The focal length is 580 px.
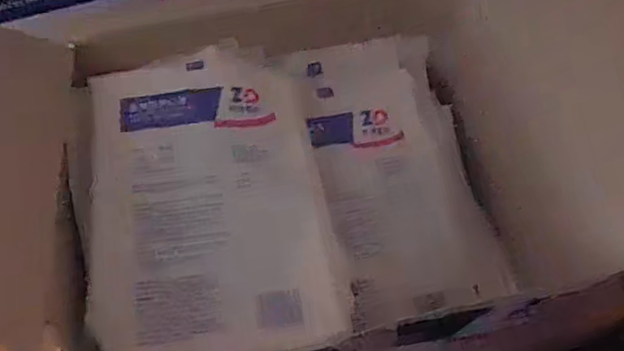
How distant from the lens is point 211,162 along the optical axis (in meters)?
0.329

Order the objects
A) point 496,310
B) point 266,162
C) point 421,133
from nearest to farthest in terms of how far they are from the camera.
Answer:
point 496,310 < point 266,162 < point 421,133

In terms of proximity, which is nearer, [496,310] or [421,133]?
[496,310]

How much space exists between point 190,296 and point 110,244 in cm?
5.1

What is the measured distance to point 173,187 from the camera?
0.322 metres

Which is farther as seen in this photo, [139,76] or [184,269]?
[139,76]

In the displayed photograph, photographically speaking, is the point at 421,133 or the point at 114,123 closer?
the point at 114,123

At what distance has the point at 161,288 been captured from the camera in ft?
0.993

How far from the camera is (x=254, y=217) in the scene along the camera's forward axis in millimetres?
322

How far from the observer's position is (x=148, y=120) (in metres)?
0.333

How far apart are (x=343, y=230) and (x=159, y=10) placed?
19.3cm

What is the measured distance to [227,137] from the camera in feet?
1.095

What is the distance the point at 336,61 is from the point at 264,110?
0.083 m

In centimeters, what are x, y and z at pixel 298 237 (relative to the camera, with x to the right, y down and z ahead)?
(-0.8, 3.4, 31.9)

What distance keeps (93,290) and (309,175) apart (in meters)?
0.135

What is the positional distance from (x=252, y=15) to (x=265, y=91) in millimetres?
75

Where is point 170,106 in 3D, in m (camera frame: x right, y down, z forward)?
(-0.085, -0.041, 0.337)

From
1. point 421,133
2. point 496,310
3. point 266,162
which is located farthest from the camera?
point 421,133

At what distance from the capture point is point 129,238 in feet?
1.009

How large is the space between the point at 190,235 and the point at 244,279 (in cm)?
3.8

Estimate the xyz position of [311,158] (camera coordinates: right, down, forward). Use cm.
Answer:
(0.0, -1.1, 35.3)

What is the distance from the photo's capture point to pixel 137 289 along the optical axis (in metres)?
0.300

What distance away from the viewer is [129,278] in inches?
11.85
